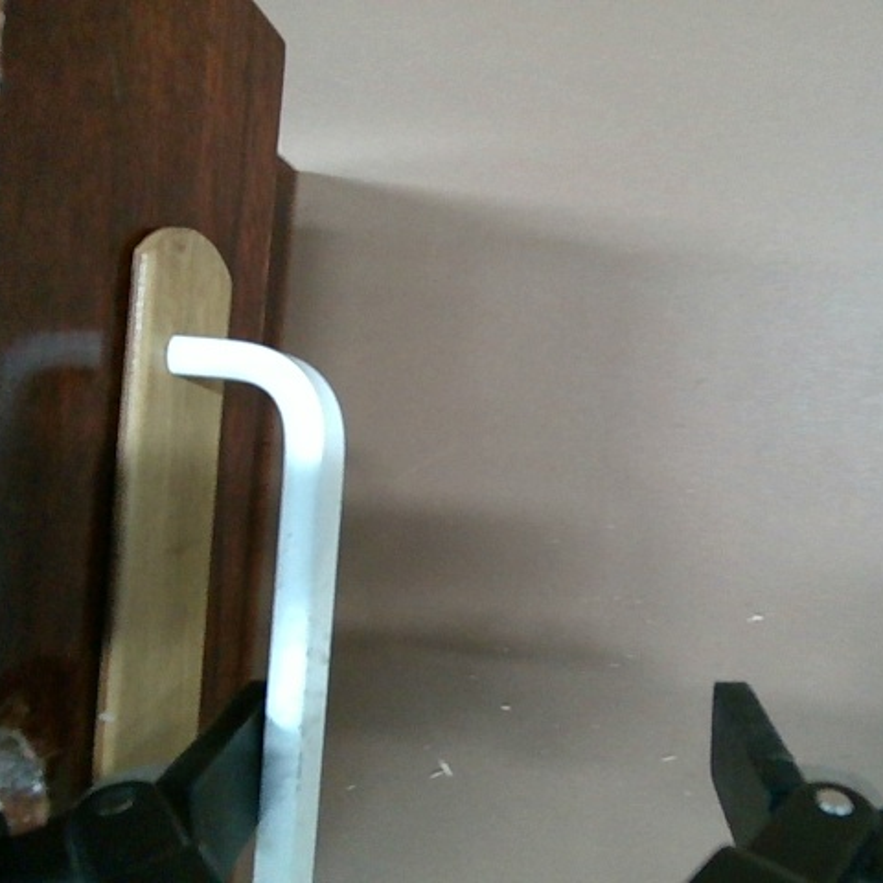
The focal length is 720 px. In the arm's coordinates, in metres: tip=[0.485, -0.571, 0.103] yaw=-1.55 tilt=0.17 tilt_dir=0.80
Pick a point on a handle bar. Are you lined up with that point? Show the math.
Handle bar: at (300, 607)
Spot straight below the gripper: (555, 618)
Error right in the picture ≈ -0.031 m
Error up in the picture ≈ 0.032 m
Picture right, in the arm's axes = (cos(yaw), sin(yaw)) = (cos(-1.55), sin(-1.55)) = (0.021, -1.000)
Picture up, in the arm's axes = (-sin(yaw), cos(yaw)) = (1.000, 0.021)
Move = error right × picture right + error up × picture up = -0.031 × (0.021, -1.000) + 0.032 × (1.000, 0.021) = (0.031, 0.032) m
New position = tip + move = (0.485, -0.571) + (0.031, 0.032) = (0.516, -0.539) m
Length of the move = √(0.031² + 0.032²) = 0.045 m
Lined up (within 0.02 m)? 0.045 ≥ 0.02, so no
